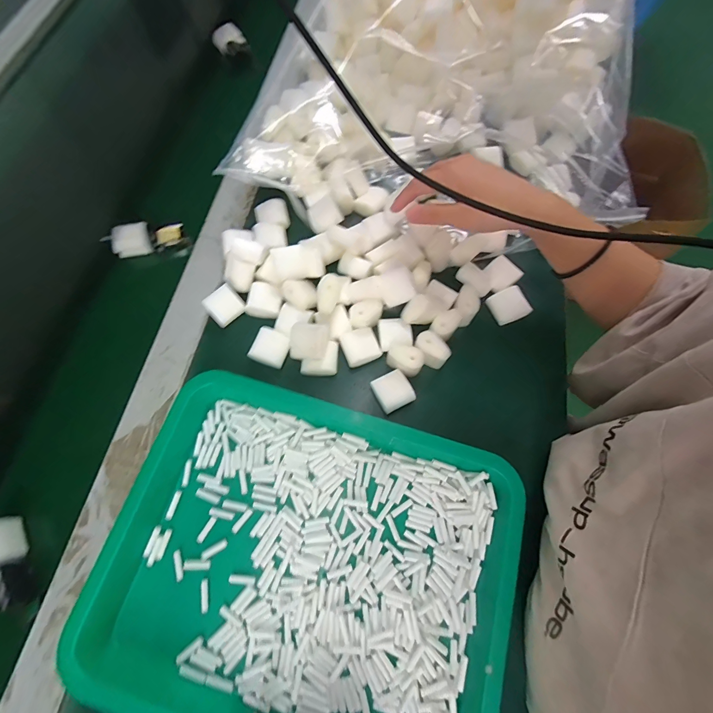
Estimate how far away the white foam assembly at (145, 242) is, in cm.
43.1
